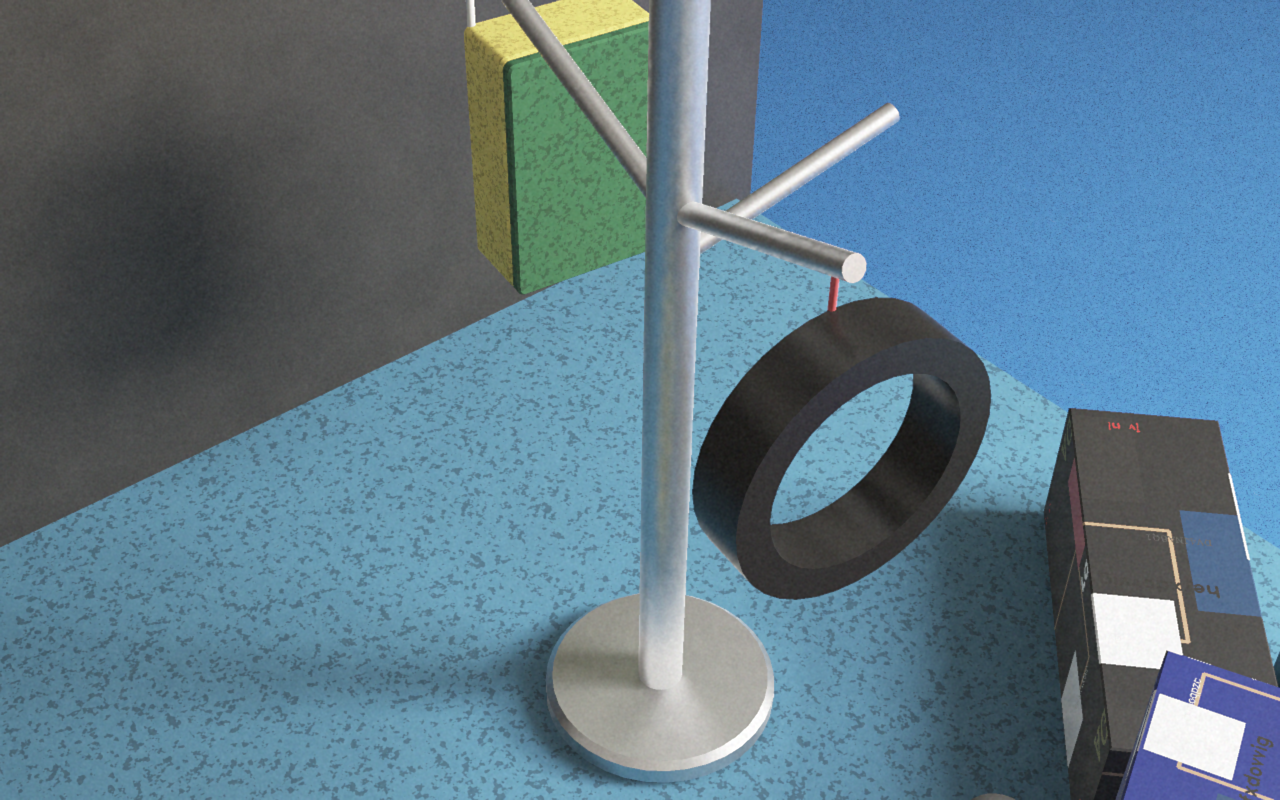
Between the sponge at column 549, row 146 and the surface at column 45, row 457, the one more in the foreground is the sponge at column 549, row 146.
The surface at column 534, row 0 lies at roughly 0.837 m from the camera.
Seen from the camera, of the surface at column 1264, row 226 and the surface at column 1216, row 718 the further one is the surface at column 1264, row 226.
